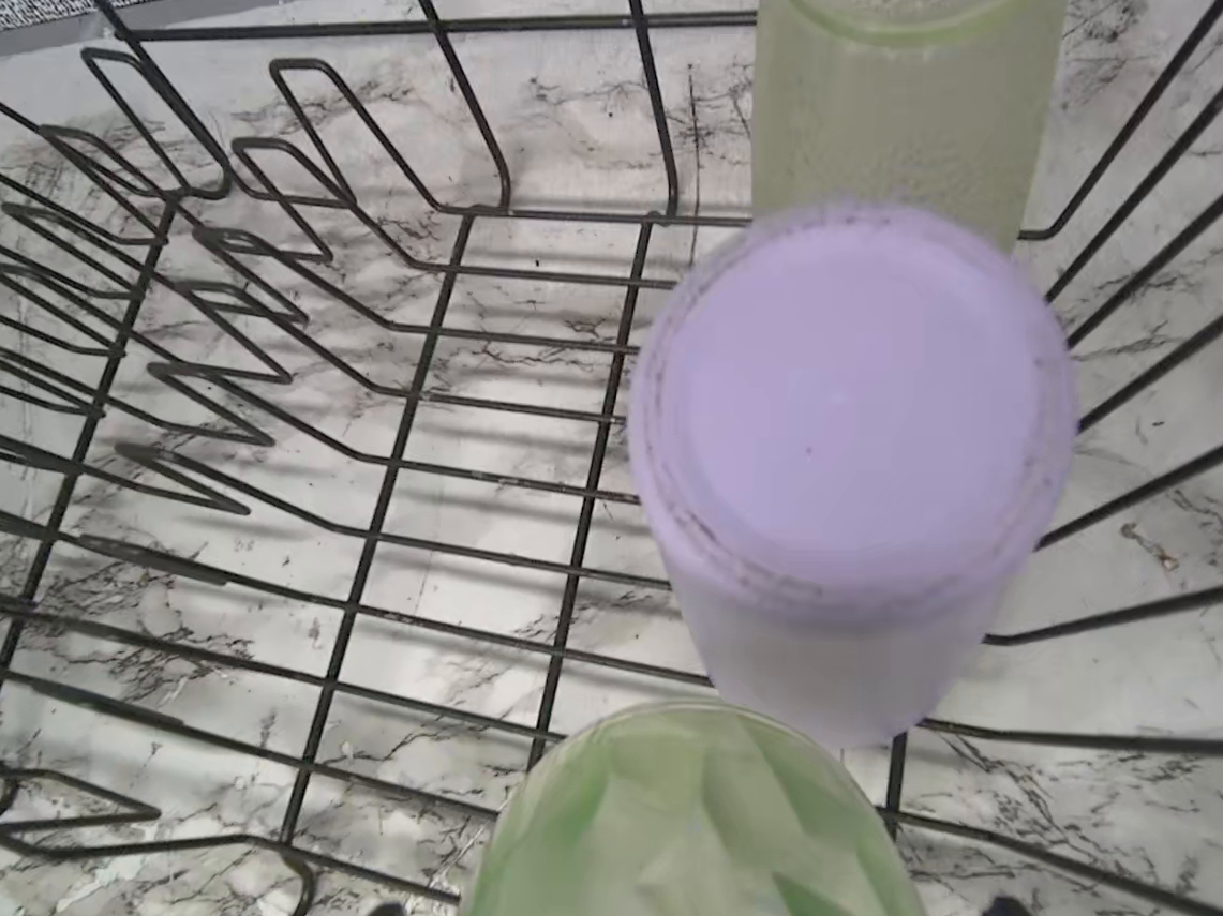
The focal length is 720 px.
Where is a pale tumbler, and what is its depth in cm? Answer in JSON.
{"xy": [908, 23], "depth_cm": 13.1}
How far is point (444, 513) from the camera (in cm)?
28.3
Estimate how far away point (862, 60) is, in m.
0.137
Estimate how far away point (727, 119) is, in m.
0.302
